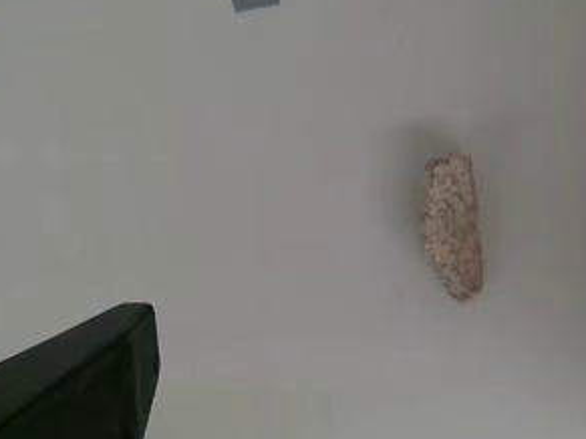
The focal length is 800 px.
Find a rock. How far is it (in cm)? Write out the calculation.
Location: (452, 240)
Endpoints: (444, 158), (458, 299)
Span in the image = √((458 − 444)² + (299 − 158)²) = 142 px
Real span ≈ 6.5 cm
Depth = focal length × real span / span in the image = 800 × 6.5 / 142 = 36.6 cm
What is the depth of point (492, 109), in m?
0.382
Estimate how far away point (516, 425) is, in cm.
37.2
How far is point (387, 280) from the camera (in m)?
0.376
